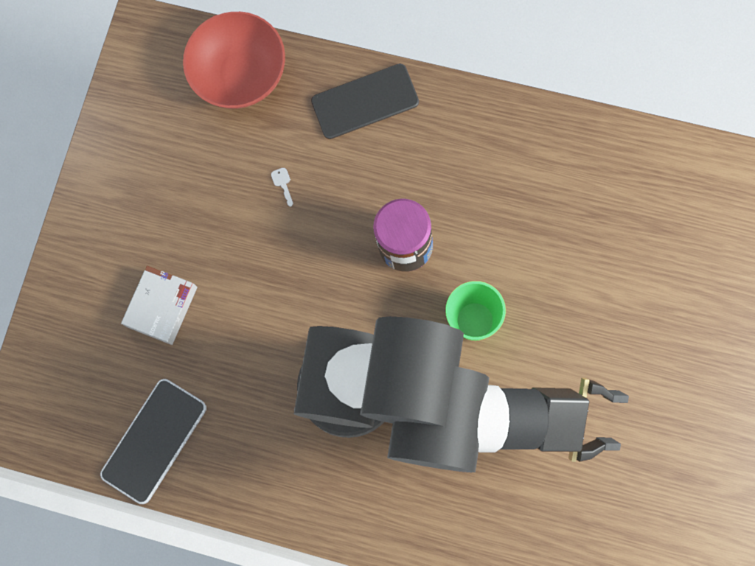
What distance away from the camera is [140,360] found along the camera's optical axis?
5.324 feet

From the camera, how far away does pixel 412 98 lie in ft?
5.467

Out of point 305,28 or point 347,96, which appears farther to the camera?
point 305,28

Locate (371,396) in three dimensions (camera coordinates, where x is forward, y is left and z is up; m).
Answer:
(1.304, 0.007, -0.125)

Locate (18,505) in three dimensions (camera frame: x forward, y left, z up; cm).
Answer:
(230.4, 69.7, -43.2)

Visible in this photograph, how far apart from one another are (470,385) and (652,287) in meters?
0.396

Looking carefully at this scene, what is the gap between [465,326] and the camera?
1.597 metres

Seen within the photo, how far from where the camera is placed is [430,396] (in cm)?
128.8

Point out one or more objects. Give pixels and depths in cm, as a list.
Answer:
- cup (475,309): 160.1 cm
- phone (153,441): 159.0 cm

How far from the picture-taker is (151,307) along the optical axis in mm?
1609

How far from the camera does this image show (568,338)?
5.212 feet

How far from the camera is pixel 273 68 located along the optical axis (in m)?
1.686

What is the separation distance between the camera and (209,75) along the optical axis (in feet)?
5.562

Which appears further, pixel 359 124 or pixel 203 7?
pixel 203 7

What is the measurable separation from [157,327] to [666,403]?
68.4 centimetres

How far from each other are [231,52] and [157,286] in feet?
1.174

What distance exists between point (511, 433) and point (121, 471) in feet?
1.808
